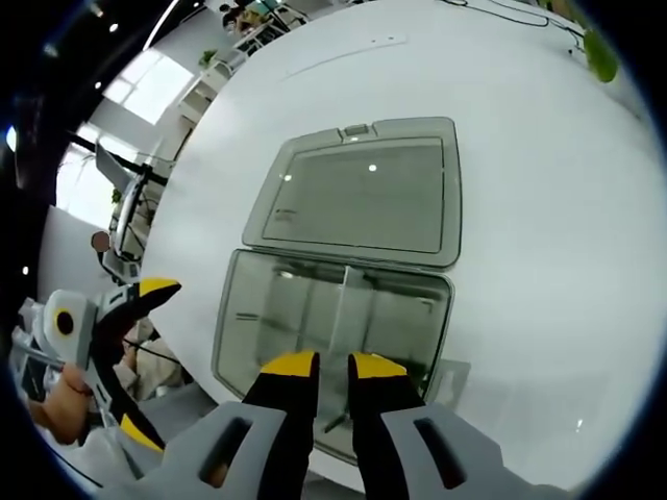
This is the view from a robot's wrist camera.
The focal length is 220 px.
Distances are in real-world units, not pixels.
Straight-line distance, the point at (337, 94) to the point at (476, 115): 185 millimeters.
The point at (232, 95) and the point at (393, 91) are 577 millimeters apart.
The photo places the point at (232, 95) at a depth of 500 millimeters.
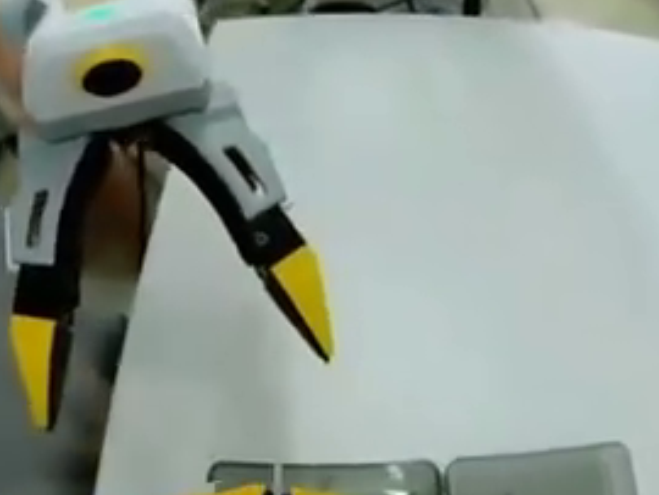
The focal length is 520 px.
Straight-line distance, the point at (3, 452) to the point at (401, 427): 240 millimeters.
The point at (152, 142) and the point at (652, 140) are 537 millimeters apart.
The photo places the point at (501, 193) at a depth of 438 millimeters.
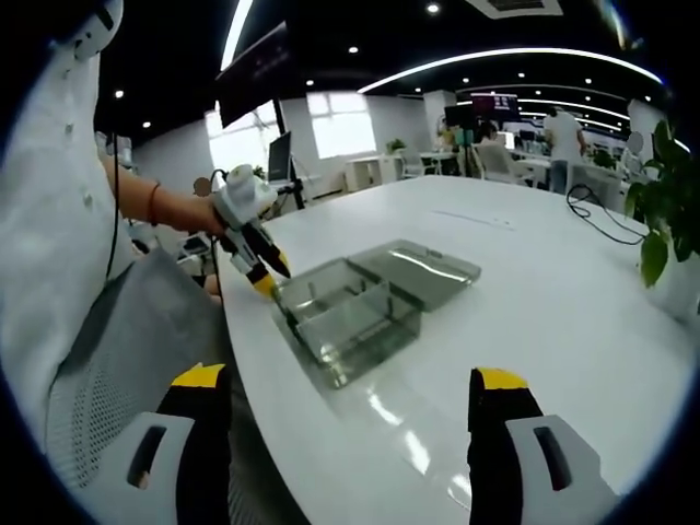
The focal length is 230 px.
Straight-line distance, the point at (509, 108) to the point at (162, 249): 3030 millimeters.
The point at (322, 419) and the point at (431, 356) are 123 millimeters apart.
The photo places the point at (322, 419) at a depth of 171 millimeters.
